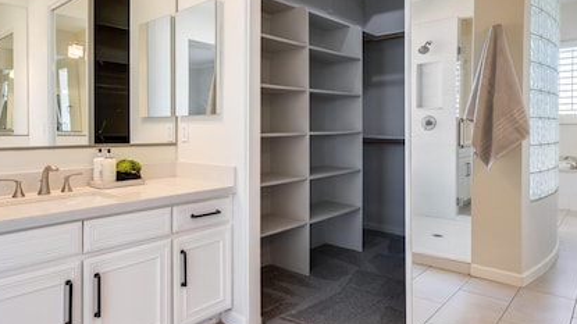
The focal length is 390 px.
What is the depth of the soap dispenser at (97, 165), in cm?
207.4
